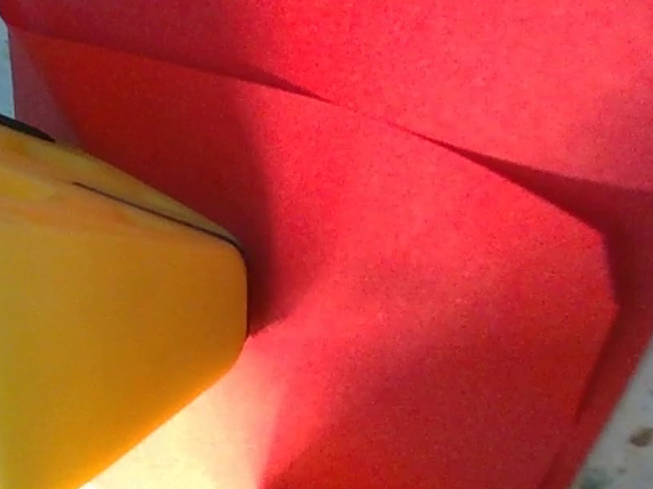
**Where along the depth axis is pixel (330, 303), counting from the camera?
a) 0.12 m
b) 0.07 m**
b

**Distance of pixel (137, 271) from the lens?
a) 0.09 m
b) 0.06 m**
b

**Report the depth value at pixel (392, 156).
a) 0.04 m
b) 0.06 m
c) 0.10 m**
b

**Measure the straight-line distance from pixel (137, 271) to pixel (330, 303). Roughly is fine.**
0.02 m

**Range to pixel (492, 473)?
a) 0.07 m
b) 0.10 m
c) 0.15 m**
a

